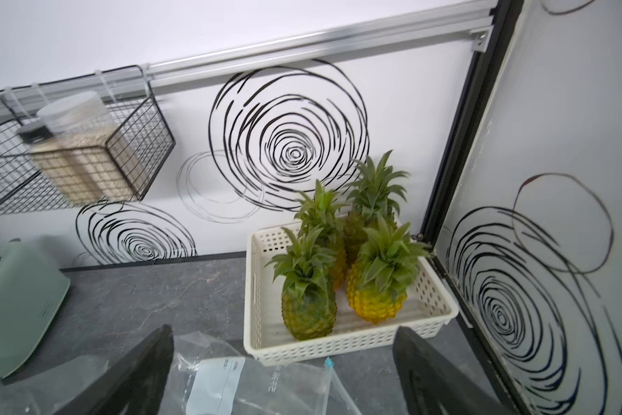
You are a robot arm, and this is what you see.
How much space is there between your fingertips and the pineapple at x=307, y=294? Answer: The separation between the fingertips and the pineapple at x=307, y=294 measures 10.4 inches.
is the white basket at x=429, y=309 more right than the gripper fingers
Yes or no? Answer: Yes.
Estimate depth: the white basket. Answer: The white basket appears at a camera distance of 16.3 inches.
